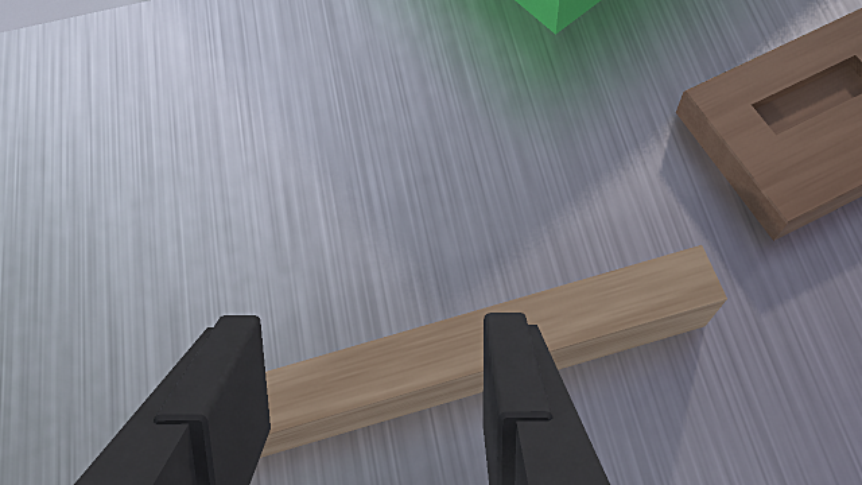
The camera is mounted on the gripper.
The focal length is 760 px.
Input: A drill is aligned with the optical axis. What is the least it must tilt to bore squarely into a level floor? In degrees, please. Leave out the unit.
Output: 25
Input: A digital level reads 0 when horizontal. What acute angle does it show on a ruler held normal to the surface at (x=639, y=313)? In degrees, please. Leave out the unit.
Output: 90
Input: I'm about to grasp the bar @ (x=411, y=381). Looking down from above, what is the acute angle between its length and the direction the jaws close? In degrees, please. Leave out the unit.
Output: 15
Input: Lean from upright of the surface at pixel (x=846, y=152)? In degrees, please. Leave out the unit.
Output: 90
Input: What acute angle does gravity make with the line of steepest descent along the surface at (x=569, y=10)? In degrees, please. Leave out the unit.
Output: 0
